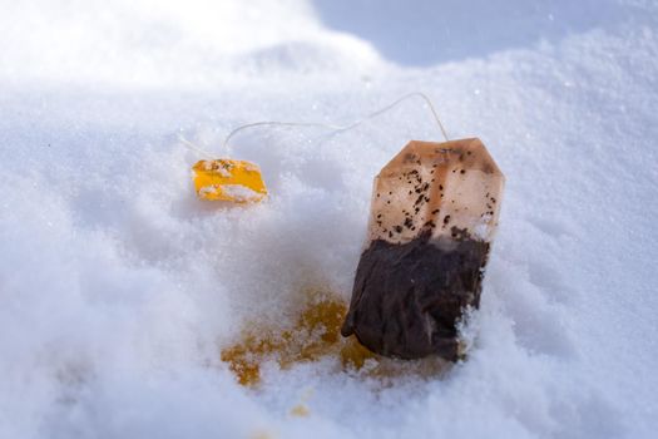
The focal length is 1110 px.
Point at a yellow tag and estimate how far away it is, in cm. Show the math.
Pixel: (228, 181)
Edge pixels: (193, 174), (266, 188)
Size in pixels = sqrt((266 - 193)^2 + (188 - 174)^2) = 74 px
Real size: about 2.2 cm
Distance = focal length * real size / size in pixels = 1110 * 2.2 / 74 = 33.0 cm
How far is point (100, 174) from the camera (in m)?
0.337
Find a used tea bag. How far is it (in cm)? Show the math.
Pixel: (426, 248)
Edge pixels: (391, 354), (459, 141)
Size in pixels = sqrt((459 - 391)^2 + (354 - 141)^2) = 224 px
Real size: about 6.2 cm
Distance = focal length * real size / size in pixels = 1110 * 6.2 / 224 = 30.7 cm
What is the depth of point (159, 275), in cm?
30.8
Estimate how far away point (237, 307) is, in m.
0.311
